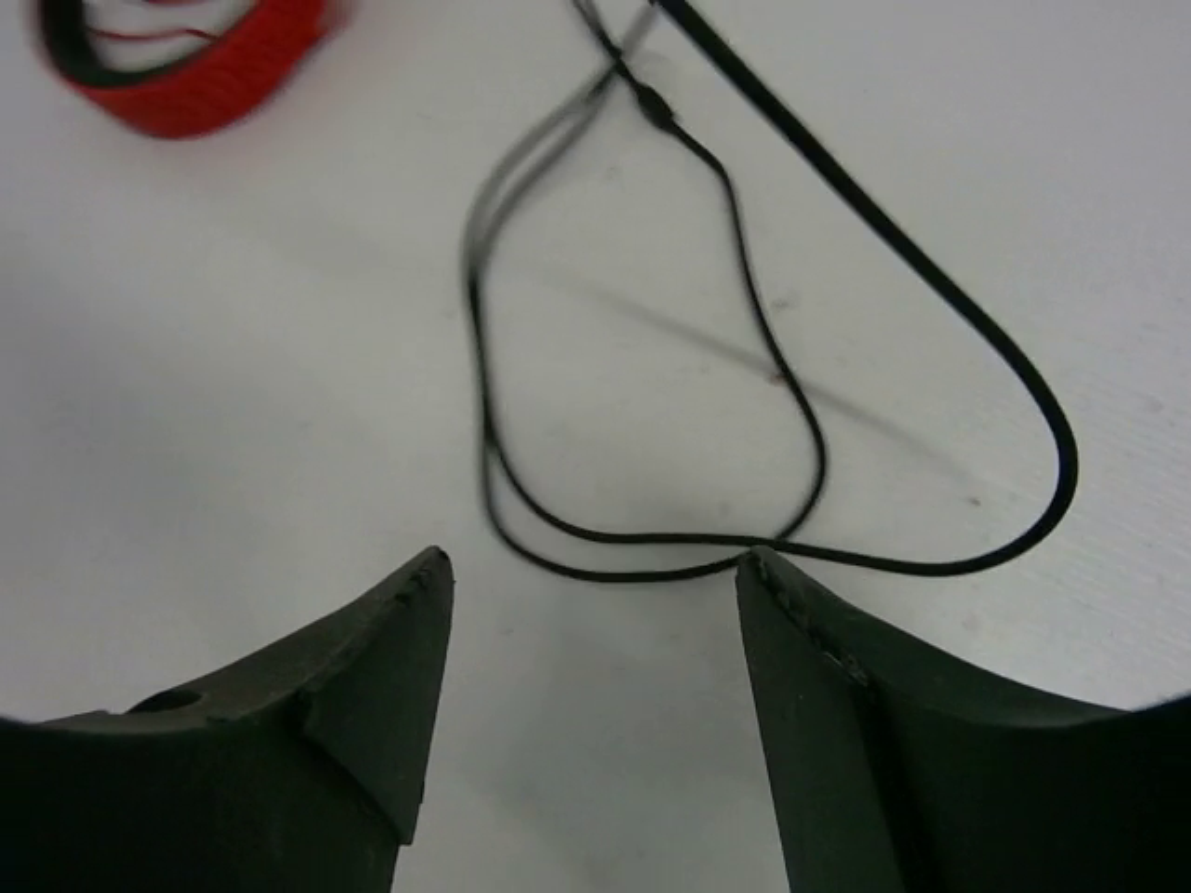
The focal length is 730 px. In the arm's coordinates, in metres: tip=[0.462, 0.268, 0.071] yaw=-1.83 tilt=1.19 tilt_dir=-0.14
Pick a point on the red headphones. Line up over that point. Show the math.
Red headphones: at (188, 97)
Spot straight below the gripper: (673, 613)
Error right in the picture ≈ -0.211 m
Error up in the picture ≈ 0.236 m
Picture right, in the arm's axes = (cos(yaw), sin(yaw)) = (cos(-1.83), sin(-1.83)) = (-0.256, -0.967)
Picture up, in the arm's axes = (-sin(yaw), cos(yaw)) = (0.967, -0.256)
Move = error right × picture right + error up × picture up = -0.211 × (-0.256, -0.967) + 0.236 × (0.967, -0.256) = (0.282, 0.144) m
Target = tip + move = (0.462, 0.268) + (0.282, 0.144) = (0.744, 0.412) m
Distance to move = √(0.282² + 0.144²) = 0.317 m
Lined up to begin with (within 0.02 m)? 0.317 ≥ 0.02, so no
